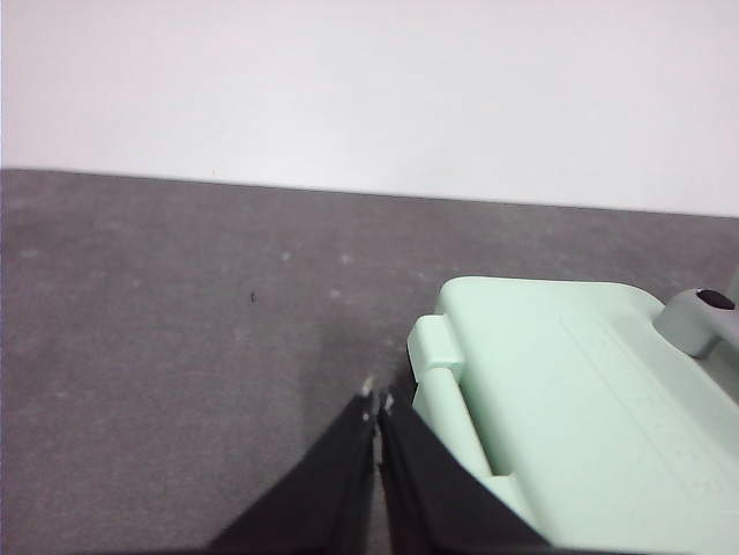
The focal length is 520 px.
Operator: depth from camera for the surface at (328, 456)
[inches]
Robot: 3.4 in.
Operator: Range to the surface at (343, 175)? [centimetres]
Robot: 72.8 cm.
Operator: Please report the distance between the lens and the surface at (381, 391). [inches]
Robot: 4.4 in.
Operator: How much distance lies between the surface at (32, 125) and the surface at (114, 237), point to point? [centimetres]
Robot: 22.8 cm.
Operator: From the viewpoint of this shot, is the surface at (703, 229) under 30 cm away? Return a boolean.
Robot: False
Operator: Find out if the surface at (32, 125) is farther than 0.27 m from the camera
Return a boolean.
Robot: True
